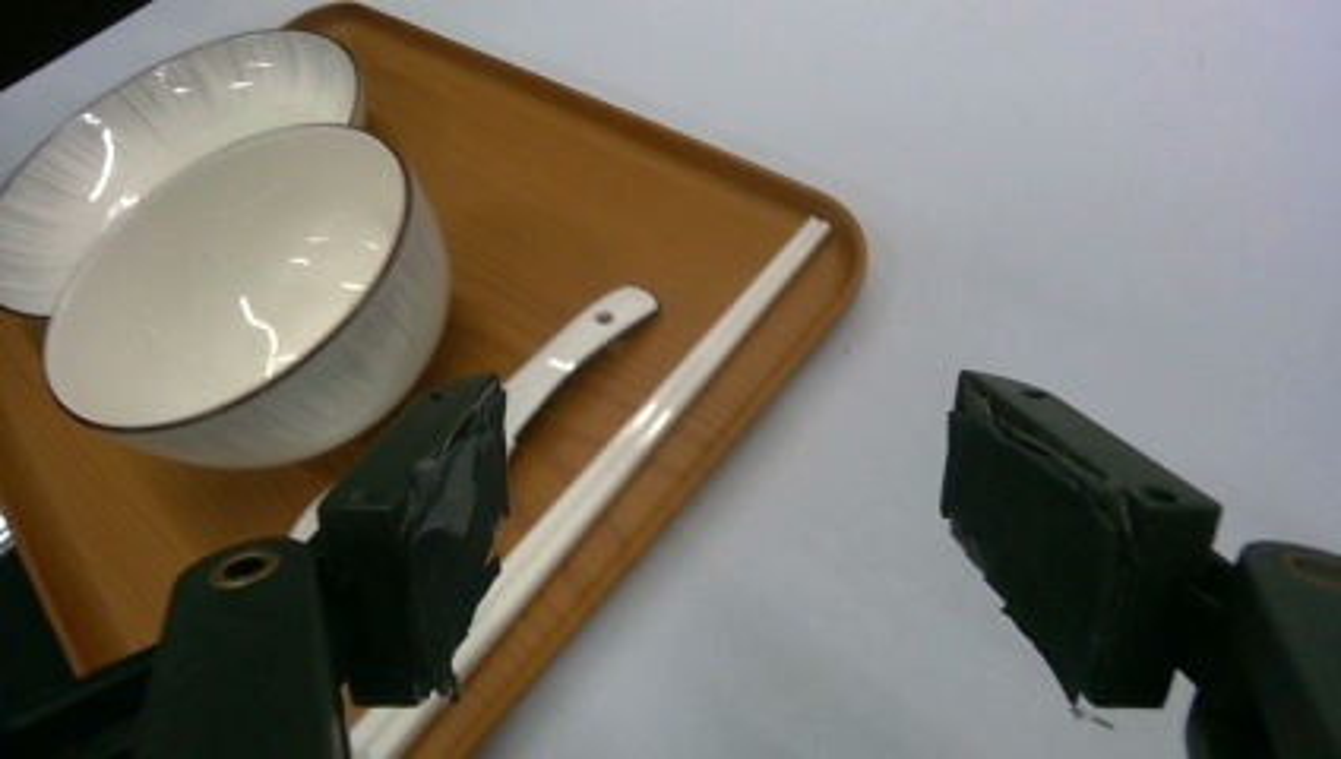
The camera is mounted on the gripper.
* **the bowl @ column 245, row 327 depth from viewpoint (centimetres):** 24
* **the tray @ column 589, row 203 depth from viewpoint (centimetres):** 27
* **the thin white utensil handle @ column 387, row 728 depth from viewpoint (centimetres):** 18
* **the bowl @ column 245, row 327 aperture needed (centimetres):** 11
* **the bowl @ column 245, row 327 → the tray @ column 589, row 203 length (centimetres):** 13
